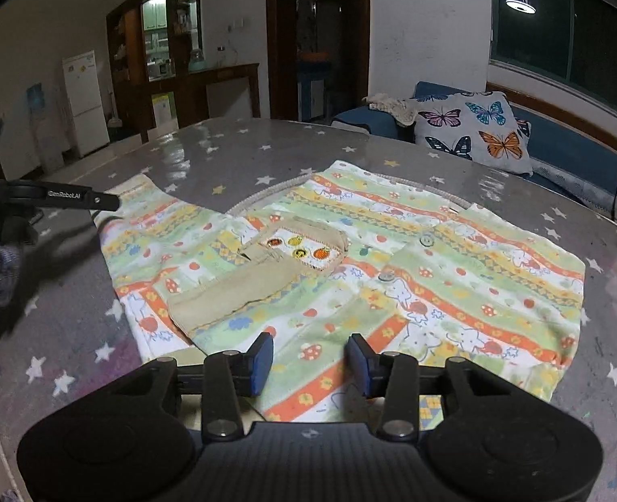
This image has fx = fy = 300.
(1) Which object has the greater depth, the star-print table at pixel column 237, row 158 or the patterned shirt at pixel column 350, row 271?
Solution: the star-print table
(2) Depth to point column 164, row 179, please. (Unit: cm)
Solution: 41 centimetres or so.
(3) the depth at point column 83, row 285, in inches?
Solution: 9 inches or so.
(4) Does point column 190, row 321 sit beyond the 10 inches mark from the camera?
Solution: no
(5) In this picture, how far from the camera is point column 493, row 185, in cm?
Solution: 39 centimetres, roughly.
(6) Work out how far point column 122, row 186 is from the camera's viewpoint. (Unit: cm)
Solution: I'd estimate 39 centimetres.
